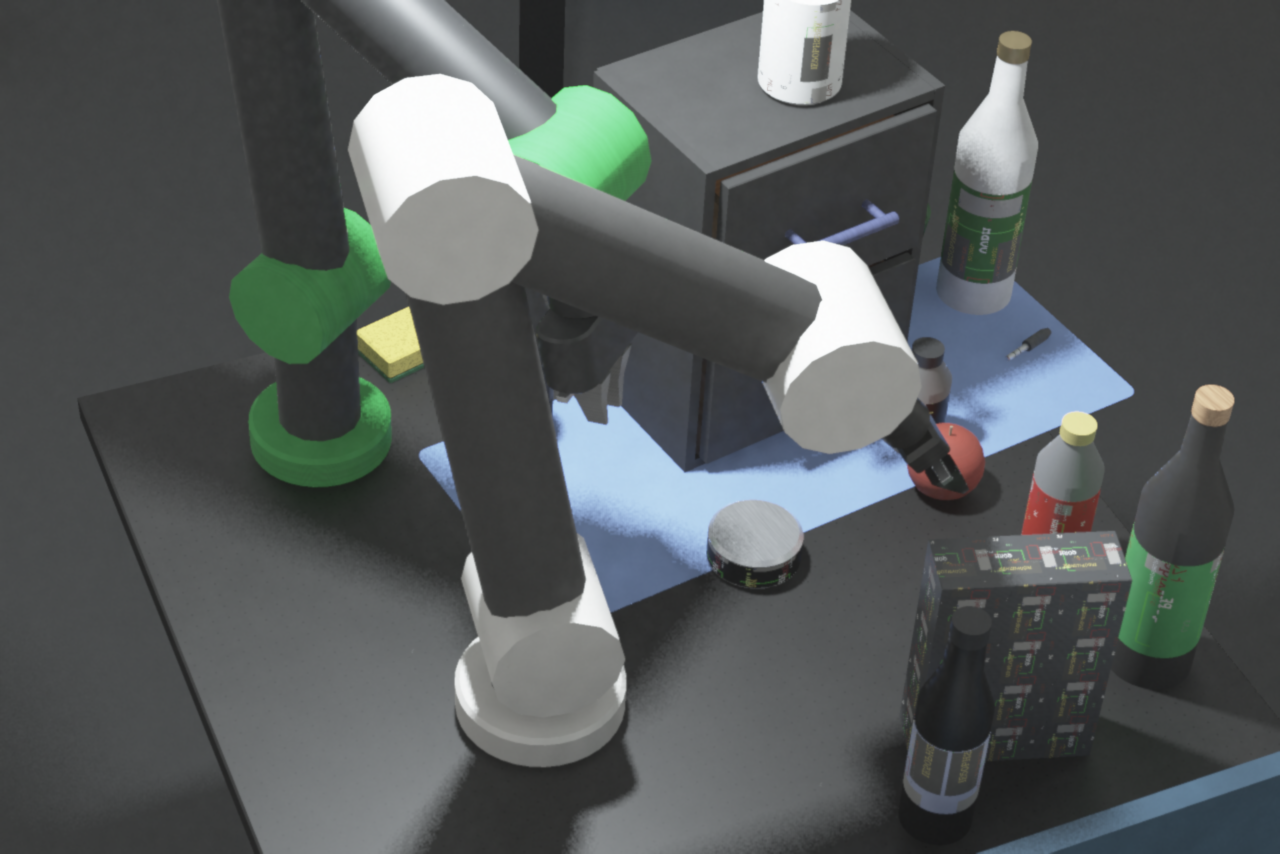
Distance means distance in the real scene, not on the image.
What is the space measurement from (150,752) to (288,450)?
103.0cm

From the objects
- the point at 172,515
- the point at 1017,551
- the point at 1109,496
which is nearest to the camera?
the point at 1017,551

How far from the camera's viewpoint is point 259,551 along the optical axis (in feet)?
7.362

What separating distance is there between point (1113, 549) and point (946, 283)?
59.0cm

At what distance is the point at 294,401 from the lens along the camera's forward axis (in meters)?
2.275

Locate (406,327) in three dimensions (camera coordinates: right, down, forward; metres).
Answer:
(-0.225, -0.096, 2.435)

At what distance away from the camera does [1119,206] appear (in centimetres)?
412.7

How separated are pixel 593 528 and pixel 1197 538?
54.7 cm

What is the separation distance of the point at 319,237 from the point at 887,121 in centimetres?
50.1

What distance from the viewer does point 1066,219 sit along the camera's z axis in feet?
13.436

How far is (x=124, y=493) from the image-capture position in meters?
2.291

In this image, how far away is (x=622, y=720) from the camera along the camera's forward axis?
6.939 feet

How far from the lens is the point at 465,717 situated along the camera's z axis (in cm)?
208.0

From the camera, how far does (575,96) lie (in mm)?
1974

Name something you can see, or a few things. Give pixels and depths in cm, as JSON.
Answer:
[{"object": "box", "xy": [1031, 635], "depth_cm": 199.7}, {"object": "can", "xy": [754, 544], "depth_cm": 222.5}]

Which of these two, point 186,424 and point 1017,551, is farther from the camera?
point 186,424

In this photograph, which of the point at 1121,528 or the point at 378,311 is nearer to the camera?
the point at 1121,528

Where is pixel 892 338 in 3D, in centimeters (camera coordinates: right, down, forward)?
(18.3, -6.4, 183.2)
